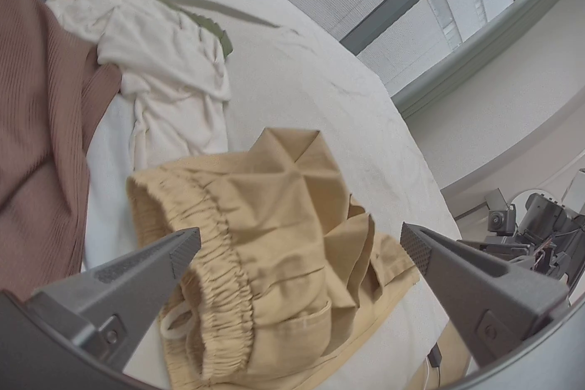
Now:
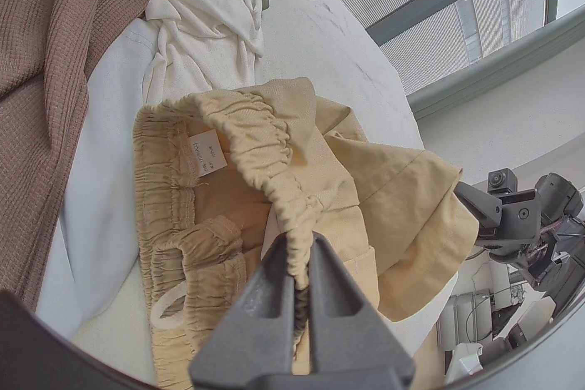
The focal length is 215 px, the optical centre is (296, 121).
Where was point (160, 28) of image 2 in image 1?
[135, 100]
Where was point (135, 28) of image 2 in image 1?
[115, 105]
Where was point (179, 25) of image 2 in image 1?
[150, 95]
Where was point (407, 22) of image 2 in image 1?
[379, 27]
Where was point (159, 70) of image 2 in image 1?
[140, 138]
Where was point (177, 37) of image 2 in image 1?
[150, 105]
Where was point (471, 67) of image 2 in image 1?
[449, 57]
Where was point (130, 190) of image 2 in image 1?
[132, 235]
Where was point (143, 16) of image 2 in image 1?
[120, 92]
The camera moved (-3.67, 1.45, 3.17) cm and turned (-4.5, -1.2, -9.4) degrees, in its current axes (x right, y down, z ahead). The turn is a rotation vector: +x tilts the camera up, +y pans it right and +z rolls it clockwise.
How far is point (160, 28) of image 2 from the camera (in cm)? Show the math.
Same point in image 1: (135, 100)
Lens distortion: too large to triangulate
Depth by eye ~ 14.4 cm
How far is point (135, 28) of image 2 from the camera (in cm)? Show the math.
Same point in image 1: (115, 105)
Lens distortion: too large to triangulate
Depth by eye ~ 12.9 cm
